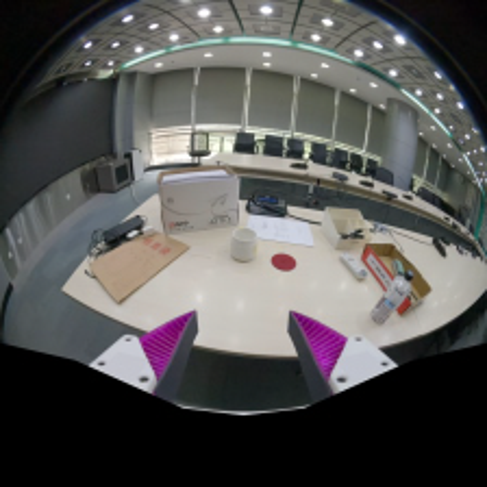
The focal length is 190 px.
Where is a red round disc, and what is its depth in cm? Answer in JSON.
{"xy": [279, 261], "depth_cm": 65.6}
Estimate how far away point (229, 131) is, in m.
4.495
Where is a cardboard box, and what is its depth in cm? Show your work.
Position in the image: (194, 198)
Endpoints: (162, 203), (238, 194)
Size in the image = sqrt((238 - 162)**2 + (203 - 194)**2) = 77 px
True size ~ 29.8 cm
Depth = focal length * true size / size in the image = 190 * 29.8 / 77 = 73.5 cm
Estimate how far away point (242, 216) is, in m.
0.916
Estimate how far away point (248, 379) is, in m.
0.999
